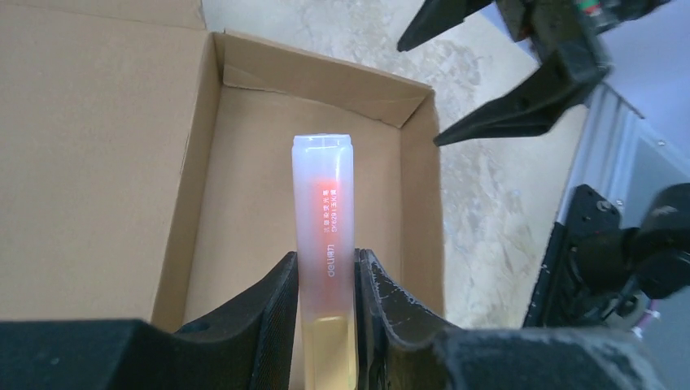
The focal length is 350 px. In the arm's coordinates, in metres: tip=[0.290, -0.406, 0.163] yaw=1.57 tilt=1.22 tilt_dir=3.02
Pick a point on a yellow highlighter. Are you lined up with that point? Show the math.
Yellow highlighter: at (322, 150)
Spot straight below the gripper: (331, 255)
Error right in the picture: about -0.014 m
Error up in the picture: about 0.032 m
Picture right, in the arm's axes = (cos(yaw), sin(yaw)) = (cos(1.57), sin(1.57)) = (0.001, 1.000)
Picture up, in the arm's axes = (-sin(yaw), cos(yaw)) = (-1.000, 0.001)
Move = error right * picture right + error up * picture up = -0.014 * (0.001, 1.000) + 0.032 * (-1.000, 0.001) = (-0.032, -0.014) m
Target = tip + move = (0.290, -0.406) + (-0.032, -0.014) = (0.258, -0.420) m
Length of the move = sqrt((-0.032)^2 + (-0.014)^2) = 0.035 m
Lined up (within 0.02 m)? 0.035 >= 0.02, so no
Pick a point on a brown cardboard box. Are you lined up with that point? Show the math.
Brown cardboard box: at (125, 121)
Spot straight below the gripper: (331, 255)
Error right in the picture: about -0.115 m
Error up in the picture: about 0.095 m
Picture right, in the arm's axes = (cos(yaw), sin(yaw)) = (cos(1.57), sin(1.57)) = (0.001, 1.000)
Picture up, in the arm's axes = (-sin(yaw), cos(yaw)) = (-1.000, 0.001)
Move = error right * picture right + error up * picture up = -0.115 * (0.001, 1.000) + 0.095 * (-1.000, 0.001) = (-0.095, -0.115) m
Target = tip + move = (0.290, -0.406) + (-0.095, -0.115) = (0.195, -0.521) m
Length of the move = sqrt((-0.095)^2 + (-0.115)^2) = 0.149 m
Lined up (within 0.02 m)? 0.149 >= 0.02, so no
